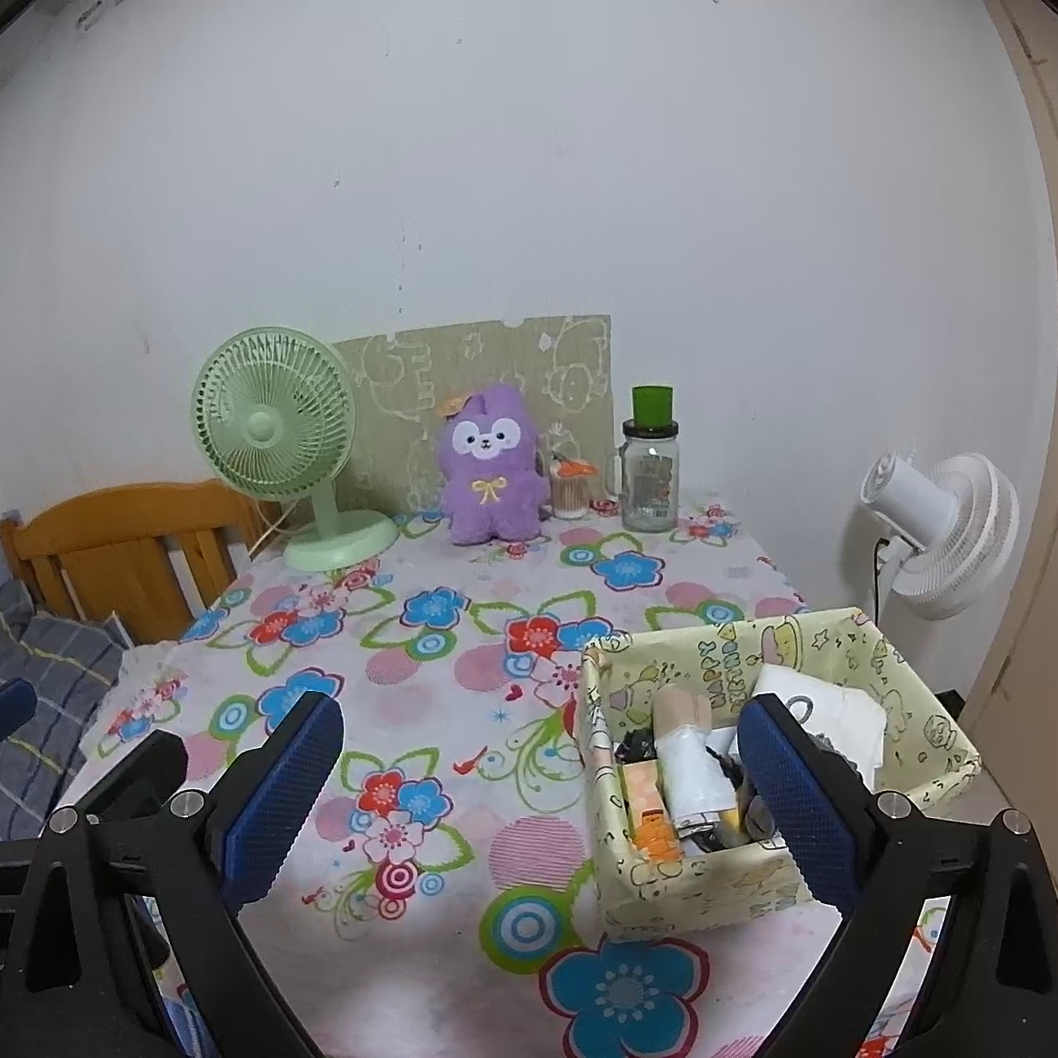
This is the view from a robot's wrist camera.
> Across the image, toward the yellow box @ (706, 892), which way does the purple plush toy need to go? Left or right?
right
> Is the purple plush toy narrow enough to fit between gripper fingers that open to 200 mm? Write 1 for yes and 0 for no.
1
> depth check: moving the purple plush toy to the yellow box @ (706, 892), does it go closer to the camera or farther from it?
closer
